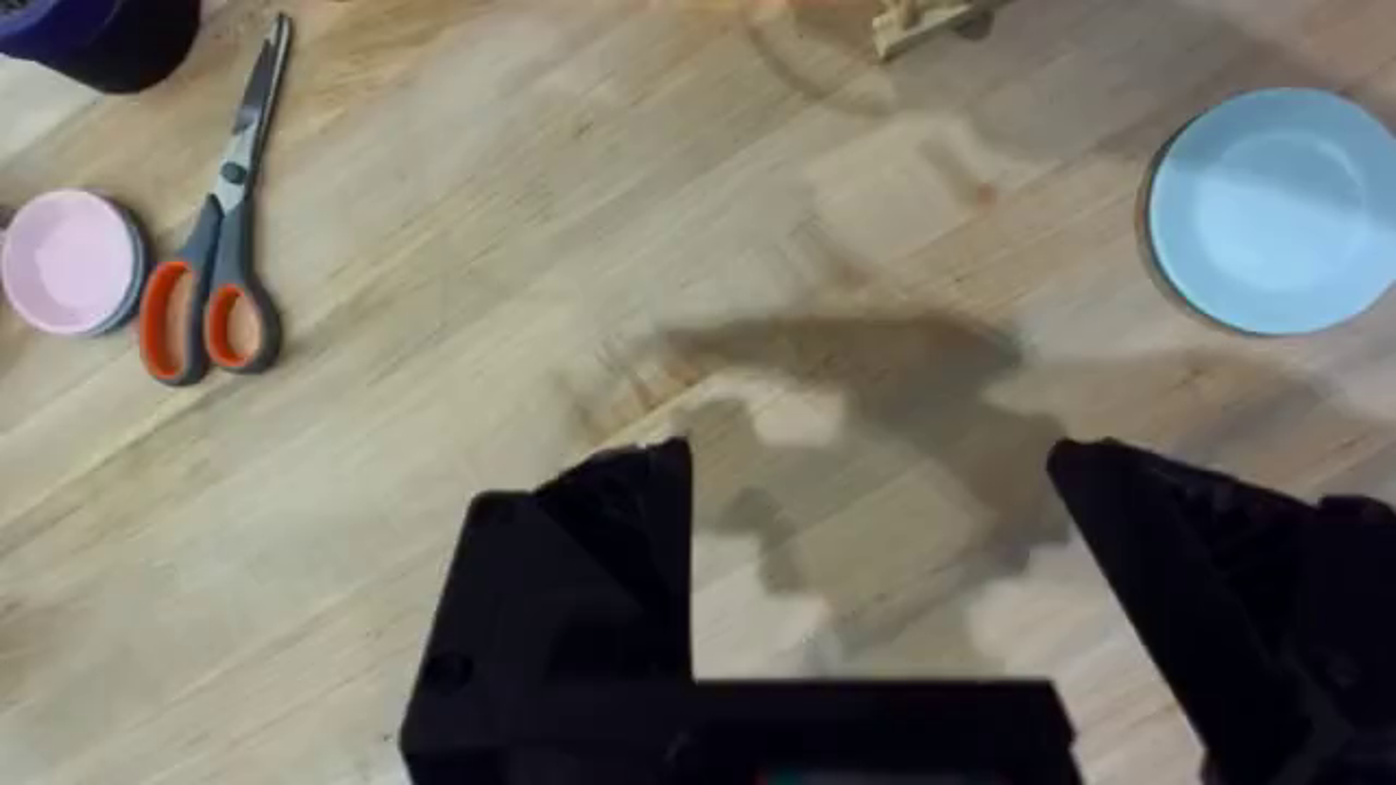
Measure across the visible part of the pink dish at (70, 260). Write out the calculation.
Actual span ≈ 8.0 cm
Edges: (75, 188), (75, 334)
Span in the image = 334 − 188 = 146 px
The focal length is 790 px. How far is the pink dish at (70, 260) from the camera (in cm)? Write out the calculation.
Depth = focal length × actual span ÷ span in the image = 790 × 8.0 ÷ 146 = 43.3 cm
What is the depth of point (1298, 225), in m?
0.368
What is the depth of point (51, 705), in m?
0.449
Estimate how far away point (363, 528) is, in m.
0.428
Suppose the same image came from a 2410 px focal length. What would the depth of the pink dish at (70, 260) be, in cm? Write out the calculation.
Depth = focal length × actual span ÷ span in the image = 2410 × 8.0 ÷ 146 = 132.1 cm
